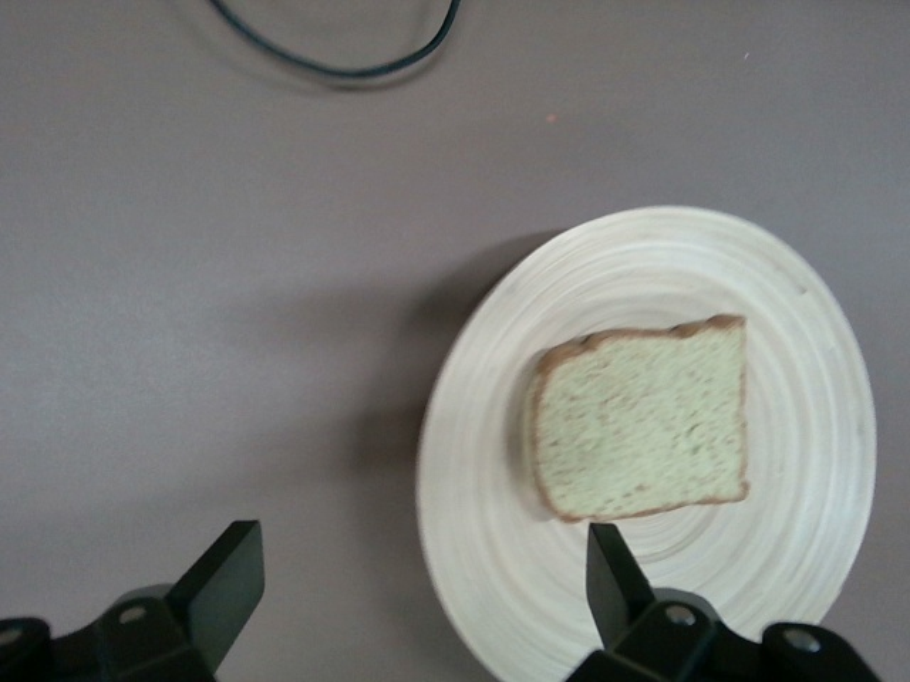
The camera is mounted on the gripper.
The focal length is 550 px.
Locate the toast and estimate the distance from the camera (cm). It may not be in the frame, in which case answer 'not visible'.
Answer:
column 644, row 419, 32.4 cm
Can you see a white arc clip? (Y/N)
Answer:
N
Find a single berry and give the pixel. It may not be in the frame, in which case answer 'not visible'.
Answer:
not visible
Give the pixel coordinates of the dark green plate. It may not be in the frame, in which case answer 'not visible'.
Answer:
not visible
